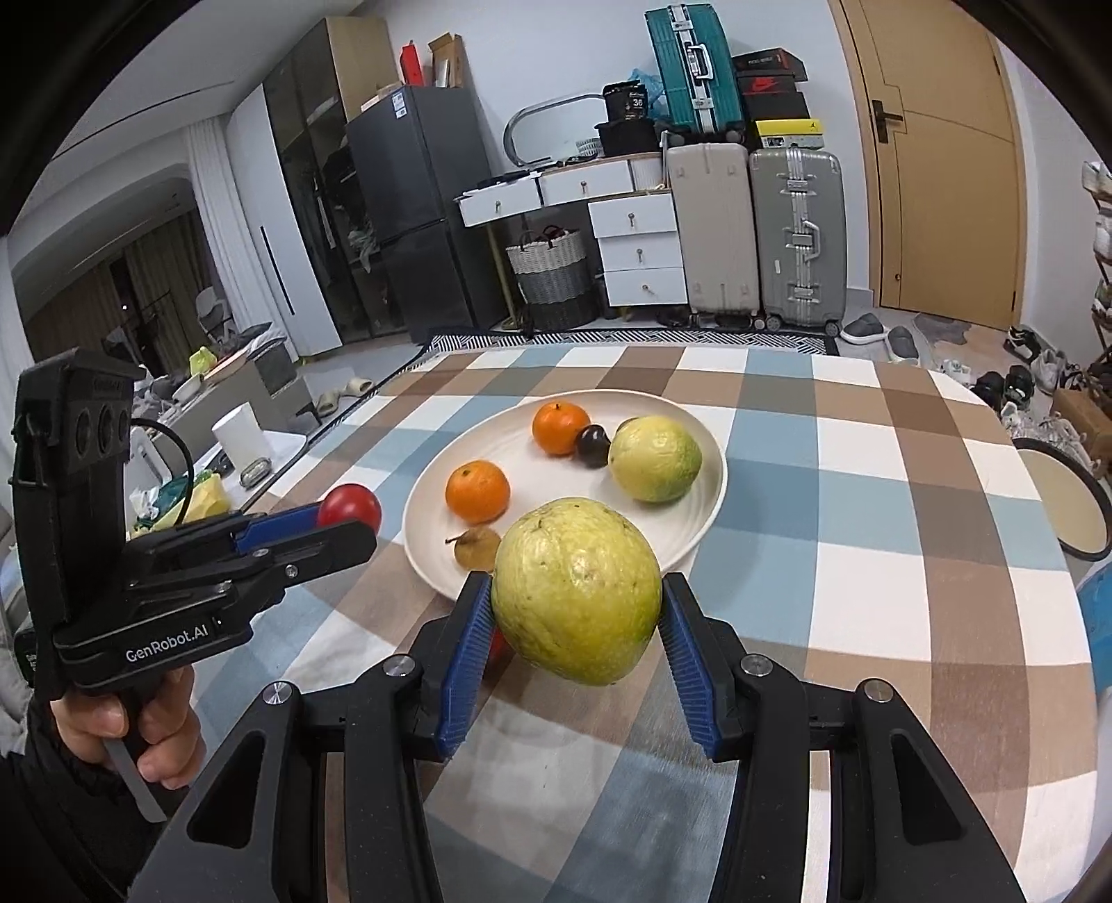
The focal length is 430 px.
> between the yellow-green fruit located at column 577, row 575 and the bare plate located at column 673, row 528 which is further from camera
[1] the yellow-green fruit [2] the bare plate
2
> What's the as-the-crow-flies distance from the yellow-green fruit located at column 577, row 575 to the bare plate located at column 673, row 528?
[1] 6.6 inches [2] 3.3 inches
1
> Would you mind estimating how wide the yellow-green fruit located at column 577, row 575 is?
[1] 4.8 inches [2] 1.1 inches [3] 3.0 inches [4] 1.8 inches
4
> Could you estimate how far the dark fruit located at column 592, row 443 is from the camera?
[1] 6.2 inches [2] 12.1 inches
2
